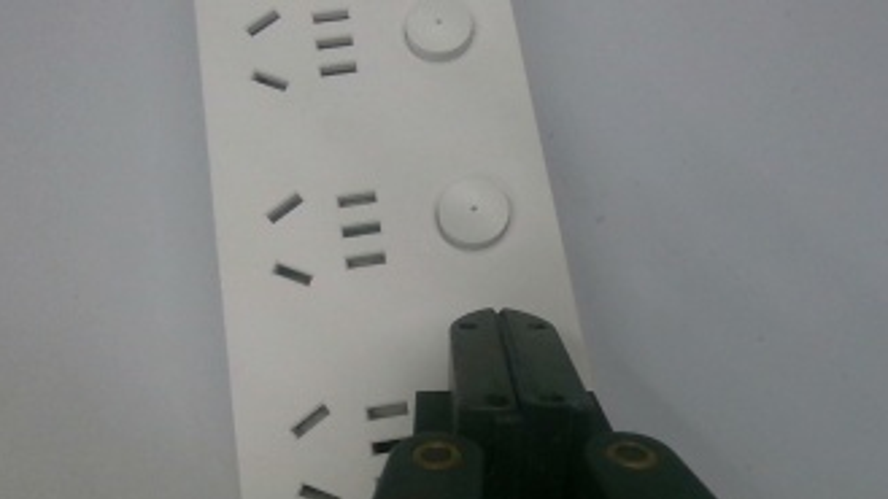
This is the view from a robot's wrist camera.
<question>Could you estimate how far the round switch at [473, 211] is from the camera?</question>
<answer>Roughly 11.2 cm</answer>
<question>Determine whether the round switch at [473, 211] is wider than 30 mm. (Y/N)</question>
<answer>N</answer>
